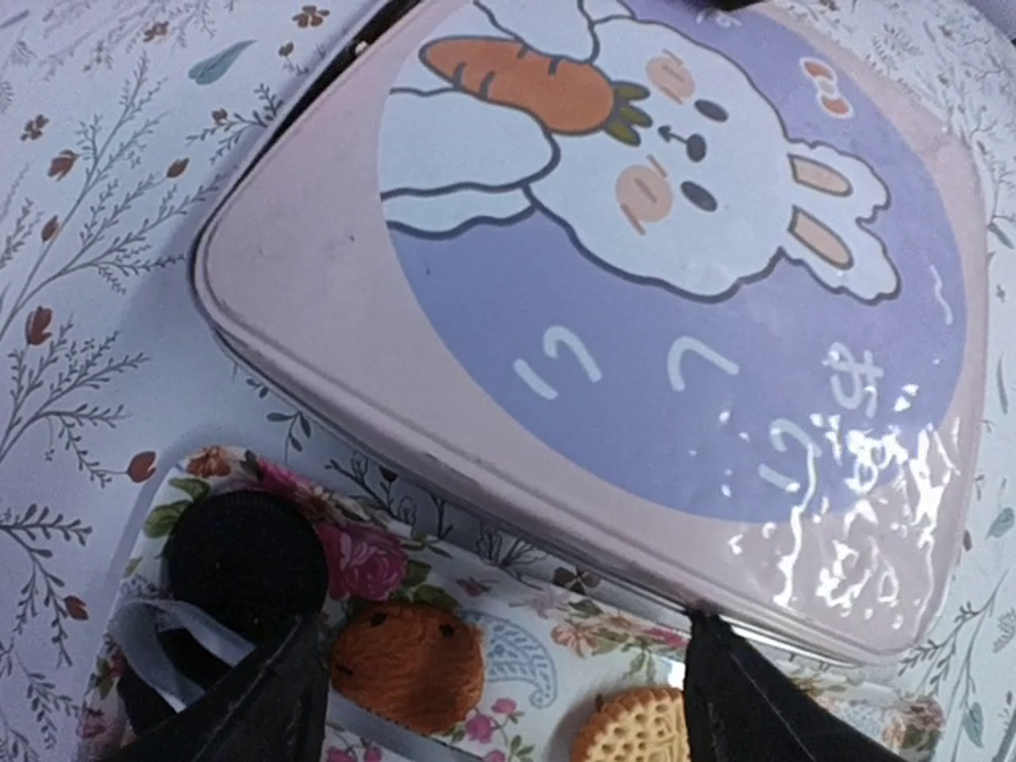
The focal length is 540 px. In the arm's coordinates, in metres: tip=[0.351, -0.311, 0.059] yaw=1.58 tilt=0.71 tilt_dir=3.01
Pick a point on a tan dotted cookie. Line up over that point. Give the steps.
Tan dotted cookie: at (640, 726)
Going straight down, the gripper lands at: (482, 603)
Gap right in the image ≈ 0.044 m
Gap up in the image ≈ -0.038 m
Image right, in the arm's axes = (cos(yaw), sin(yaw)) = (cos(1.58), sin(1.58)) = (-0.009, 1.000)
Image up, in the arm's axes = (-sin(yaw), cos(yaw)) = (-1.000, -0.009)
Move = gap right * image right + gap up * image up = 0.044 * (-0.009, 1.000) + (-0.038) * (-1.000, -0.009) = (0.038, 0.044) m
New position = tip + move = (0.351, -0.311) + (0.038, 0.044) = (0.389, -0.267) m
Length of the move = sqrt(0.038^2 + 0.044^2) = 0.058 m
Lined up before moving (within 0.02 m)? 0.058 >= 0.02, so no
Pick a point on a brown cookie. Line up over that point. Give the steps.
Brown cookie: at (407, 659)
Going straight down, the gripper lands at: (482, 603)
Gap right in the image ≈ -0.021 m
Gap up in the image ≈ -0.015 m
Image right, in the arm's axes = (cos(yaw), sin(yaw)) = (cos(1.58), sin(1.58)) = (-0.009, 1.000)
Image up, in the arm's axes = (-sin(yaw), cos(yaw)) = (-1.000, -0.009)
Move = gap right * image right + gap up * image up = -0.021 * (-0.009, 1.000) + (-0.015) * (-1.000, -0.009) = (0.015, -0.021) m
New position = tip + move = (0.351, -0.311) + (0.015, -0.021) = (0.366, -0.332) m
Length of the move = sqrt(0.015^2 + (-0.021)^2) = 0.026 m
Lined up before moving (within 0.02 m)? 0.026 >= 0.02, so no
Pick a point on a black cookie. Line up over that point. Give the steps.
Black cookie: at (245, 559)
Going straight down, the gripper lands at: (482, 603)
Gap right in the image ≈ -0.066 m
Gap up in the image ≈ 0.011 m
Image right, in the arm's axes = (cos(yaw), sin(yaw)) = (cos(1.58), sin(1.58)) = (-0.009, 1.000)
Image up, in the arm's axes = (-sin(yaw), cos(yaw)) = (-1.000, -0.009)
Move = gap right * image right + gap up * image up = -0.066 * (-0.009, 1.000) + 0.011 * (-1.000, -0.009) = (-0.010, -0.066) m
New position = tip + move = (0.351, -0.311) + (-0.010, -0.066) = (0.341, -0.377) m
Length of the move = sqrt((-0.010)^2 + (-0.066)^2) = 0.067 m
Lined up before moving (within 0.02 m)? 0.067 >= 0.02, so no
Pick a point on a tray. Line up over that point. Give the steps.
Tray: at (562, 650)
Going straight down, the gripper lands at: (482, 603)
Gap right in the image ≈ 0.023 m
Gap up in the image ≈ -0.015 m
Image right, in the arm's axes = (cos(yaw), sin(yaw)) = (cos(1.58), sin(1.58)) = (-0.009, 1.000)
Image up, in the arm's axes = (-sin(yaw), cos(yaw)) = (-1.000, -0.009)
Move = gap right * image right + gap up * image up = 0.023 * (-0.009, 1.000) + (-0.015) * (-1.000, -0.009) = (0.015, 0.023) m
New position = tip + move = (0.351, -0.311) + (0.015, 0.023) = (0.366, -0.288) m
Length of the move = sqrt(0.015^2 + 0.023^2) = 0.027 m
Lined up before moving (within 0.02 m)? 0.027 >= 0.02, so no
